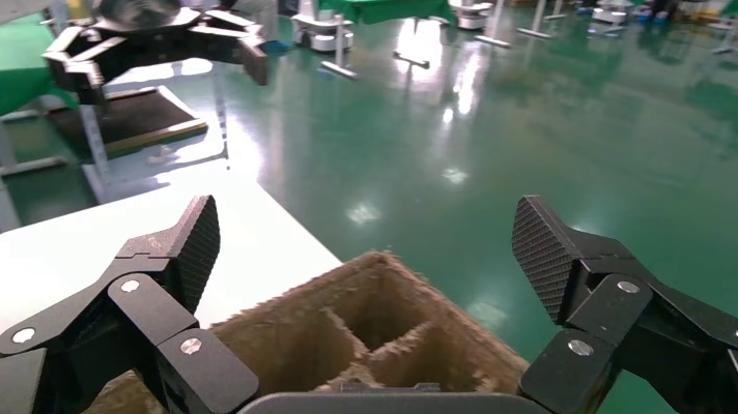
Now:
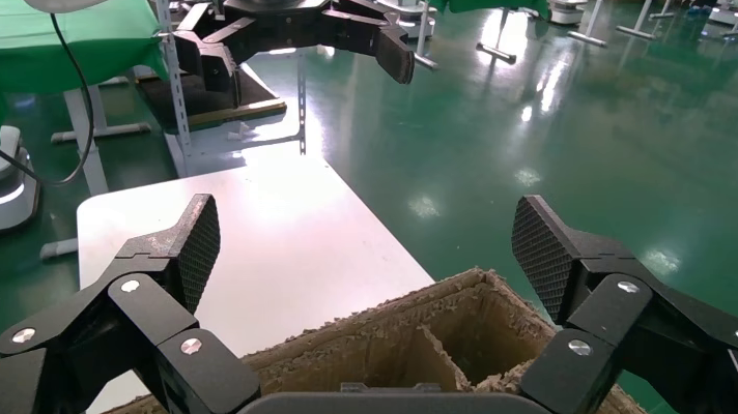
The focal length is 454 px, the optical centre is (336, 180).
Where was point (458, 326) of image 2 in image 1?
[365, 306]
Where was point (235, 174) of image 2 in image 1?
[154, 195]
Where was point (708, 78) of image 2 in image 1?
[598, 70]
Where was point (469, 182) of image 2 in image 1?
[396, 184]
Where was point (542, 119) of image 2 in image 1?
[463, 119]
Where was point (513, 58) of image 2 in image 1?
[427, 64]
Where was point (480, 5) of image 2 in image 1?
[392, 16]
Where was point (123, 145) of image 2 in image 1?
[36, 181]
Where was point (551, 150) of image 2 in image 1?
[470, 146]
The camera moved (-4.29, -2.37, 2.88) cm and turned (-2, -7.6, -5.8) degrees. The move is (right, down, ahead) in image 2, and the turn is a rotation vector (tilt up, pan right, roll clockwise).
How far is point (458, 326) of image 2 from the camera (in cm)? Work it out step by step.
In image 1: (365, 306)
Lens distortion: small
Corrected for the turn = (365, 306) rotated by (2, 7.6, 5.8) degrees = (413, 296)
Disparity in x = 413 − 458 = -45 px
Pixels from centre = 413 − 336 = 77 px
Depth = (focal length × move right − pixels from centre × move ahead) / disparity = (454 × (-4.29) − 77 × 2.88) / (-45) = (-1947.66 − 221.76) / (-45) = -2169.42 / (-45) = 48.2 cm
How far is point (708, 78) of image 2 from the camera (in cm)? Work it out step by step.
In image 1: (598, 70)
Lens distortion: small
Corrected for the turn = (598, 70) rotated by (2, 7.6, 5.8) degrees = (700, 75)
Disparity in x = 700 − 708 = -8 px, too small to triangulate
Estimated depth ≈ 375.5 cm
